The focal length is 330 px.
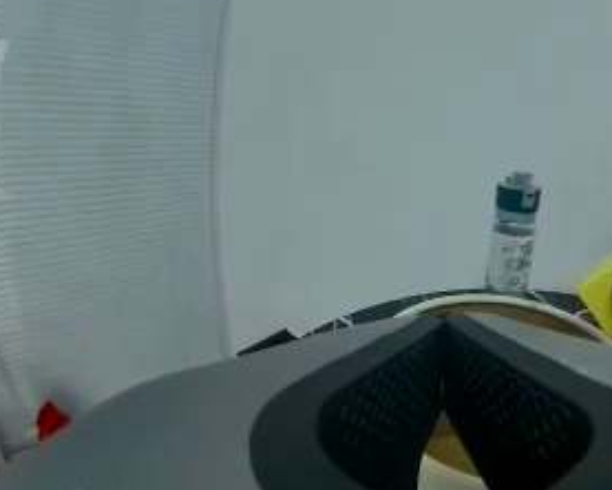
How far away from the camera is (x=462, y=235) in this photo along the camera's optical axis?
0.782 meters

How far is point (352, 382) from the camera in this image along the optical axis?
0.247 feet

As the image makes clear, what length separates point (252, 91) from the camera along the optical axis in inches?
45.18

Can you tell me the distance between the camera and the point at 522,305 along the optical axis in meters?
0.252

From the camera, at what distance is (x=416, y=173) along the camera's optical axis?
2.700 ft

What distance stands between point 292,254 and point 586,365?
3.822 ft

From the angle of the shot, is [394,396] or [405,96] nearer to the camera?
[394,396]

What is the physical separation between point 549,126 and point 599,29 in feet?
0.838

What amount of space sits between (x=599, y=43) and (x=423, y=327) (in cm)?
76.3

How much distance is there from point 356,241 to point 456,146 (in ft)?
1.387

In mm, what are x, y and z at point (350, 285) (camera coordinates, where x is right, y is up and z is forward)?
(134, -130, 1091)

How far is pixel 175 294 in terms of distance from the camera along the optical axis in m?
1.295

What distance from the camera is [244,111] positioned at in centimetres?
118.4

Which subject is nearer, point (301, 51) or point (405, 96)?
point (405, 96)

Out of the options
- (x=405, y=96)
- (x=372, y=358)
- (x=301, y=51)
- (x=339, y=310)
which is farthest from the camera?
(x=339, y=310)

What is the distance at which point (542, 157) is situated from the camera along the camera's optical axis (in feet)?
1.928

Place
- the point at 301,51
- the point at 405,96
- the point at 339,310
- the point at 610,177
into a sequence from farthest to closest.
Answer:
the point at 339,310, the point at 301,51, the point at 405,96, the point at 610,177

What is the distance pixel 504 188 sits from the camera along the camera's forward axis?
42.8 centimetres

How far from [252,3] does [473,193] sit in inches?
39.99

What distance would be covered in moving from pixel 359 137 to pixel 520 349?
0.905 m

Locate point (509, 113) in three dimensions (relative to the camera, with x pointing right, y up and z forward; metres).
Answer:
(0.445, 0.285, 0.610)

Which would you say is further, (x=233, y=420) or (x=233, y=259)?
(x=233, y=259)

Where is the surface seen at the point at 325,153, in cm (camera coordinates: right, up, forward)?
(5.1, 27.3, 100.8)
